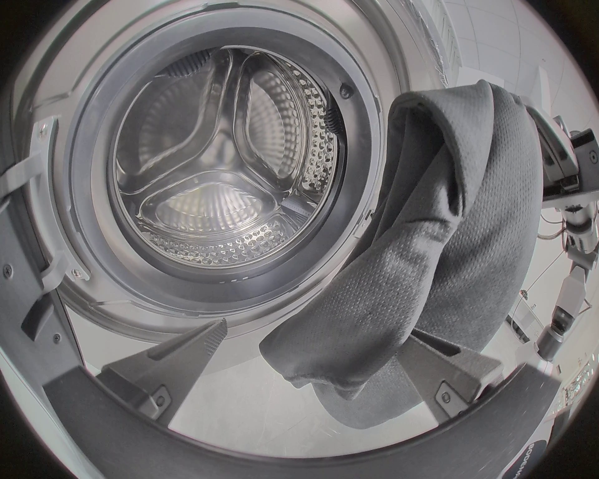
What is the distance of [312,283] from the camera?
298mm

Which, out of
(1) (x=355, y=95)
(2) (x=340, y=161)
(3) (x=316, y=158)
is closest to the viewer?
(1) (x=355, y=95)

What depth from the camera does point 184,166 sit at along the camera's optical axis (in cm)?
29.9

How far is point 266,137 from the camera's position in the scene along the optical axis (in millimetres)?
372

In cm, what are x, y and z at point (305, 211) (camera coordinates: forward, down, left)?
(41.5, -7.2, -1.7)

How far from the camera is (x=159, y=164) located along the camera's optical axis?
0.883 ft

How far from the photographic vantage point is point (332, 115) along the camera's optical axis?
17.4cm

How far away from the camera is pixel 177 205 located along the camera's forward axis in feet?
1.13

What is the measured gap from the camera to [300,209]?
0.43 metres

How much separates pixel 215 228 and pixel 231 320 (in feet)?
1.00

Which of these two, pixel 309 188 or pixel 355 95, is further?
pixel 309 188

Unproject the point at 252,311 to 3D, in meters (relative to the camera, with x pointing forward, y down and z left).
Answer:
(0.235, 0.112, 0.072)

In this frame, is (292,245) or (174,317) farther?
(292,245)

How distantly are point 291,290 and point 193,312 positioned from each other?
0.15 metres

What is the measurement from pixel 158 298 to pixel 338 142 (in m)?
0.31

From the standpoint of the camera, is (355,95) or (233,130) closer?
(355,95)

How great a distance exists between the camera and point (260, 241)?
475 mm

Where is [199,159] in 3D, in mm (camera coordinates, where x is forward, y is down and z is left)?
(310, -181, 224)

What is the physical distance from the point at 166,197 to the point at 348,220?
0.41m

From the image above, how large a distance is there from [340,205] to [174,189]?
0.38 meters

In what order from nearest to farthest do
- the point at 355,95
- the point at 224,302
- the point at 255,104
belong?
the point at 355,95 → the point at 224,302 → the point at 255,104

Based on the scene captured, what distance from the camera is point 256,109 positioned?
1.023ft

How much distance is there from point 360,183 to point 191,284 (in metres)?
0.28
